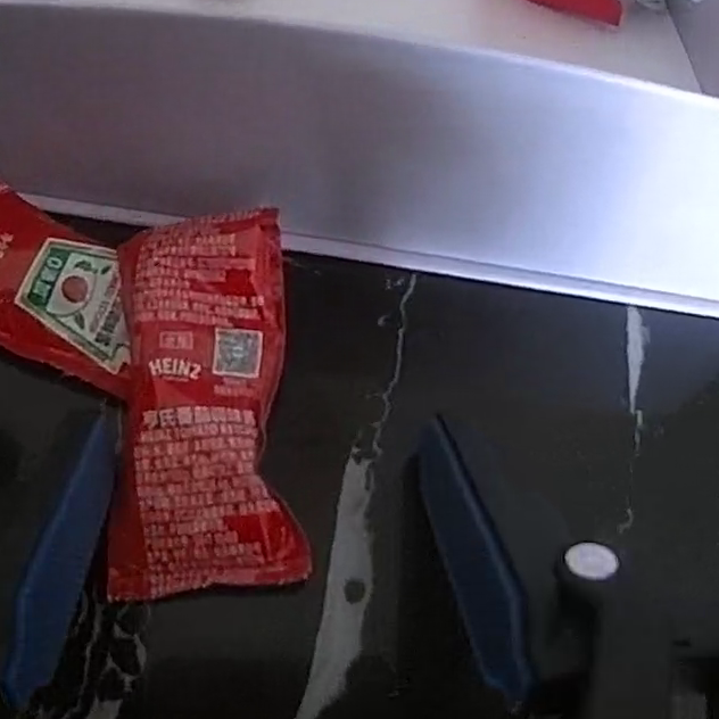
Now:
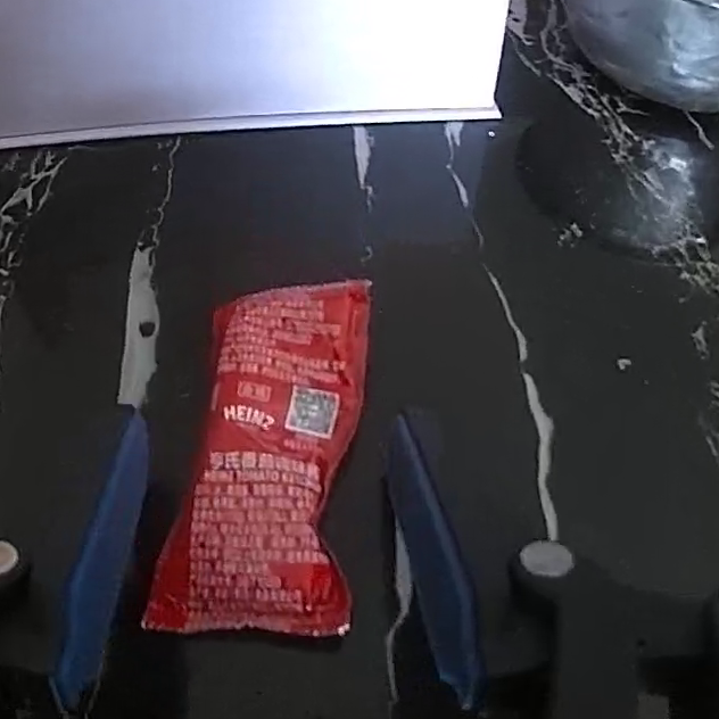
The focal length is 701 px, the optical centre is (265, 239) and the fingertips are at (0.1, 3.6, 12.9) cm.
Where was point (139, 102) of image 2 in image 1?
[373, 223]
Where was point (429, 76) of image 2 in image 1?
out of view
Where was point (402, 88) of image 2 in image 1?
[698, 277]
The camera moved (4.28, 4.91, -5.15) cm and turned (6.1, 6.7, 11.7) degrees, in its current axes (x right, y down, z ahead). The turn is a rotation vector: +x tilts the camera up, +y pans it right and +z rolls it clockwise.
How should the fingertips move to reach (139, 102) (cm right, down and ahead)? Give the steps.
Same point in image 1: (373, 223)
Lens distortion: small
Without the rotation = (373, 223) rotated by (-6.1, -6.7, -11.7) degrees = (293, 284)
Disparity in y = 284 - 102 = 182 px
Pixels from centre = 284 - 239 = 45 px
Depth = (focal length · move down - pixels from centre · move ahead) / disparity = (701 · 4.91 - 45 · (-5.15)) / 182 = (3441.91 - (-231.75)) / 182 = 3673.66 / 182 = 20.2 cm
Right of the camera = (x - centre x) · depth / focal length = (139 - 265) · 20.2 / 701 = -3.6 cm
Down from the camera = (y - centre y) · depth / focal length = (102 - 239) · 20.2 / 701 = -3.9 cm
Offset = (right, down, depth) - fingertips = (-3.6, -3.9, 20.2) - (0.1, 3.6, 12.9) = (-3.7, -7.5, 7.3) cm
Between the fingers? no
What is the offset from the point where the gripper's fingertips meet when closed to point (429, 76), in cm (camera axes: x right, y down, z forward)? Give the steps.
Same point in image 1: out of view, so can't triangulate
Estimated depth ≈ 19.5 cm
Right of the camera ≈ 4.8 cm
Down from the camera ≈ -4.7 cm
Offset = (right, down, depth) - fingertips = (4.8, -4.7, 19.5) - (0.1, 3.6, 12.9) = (4.7, -8.3, 6.6) cm
Between the fingers? no
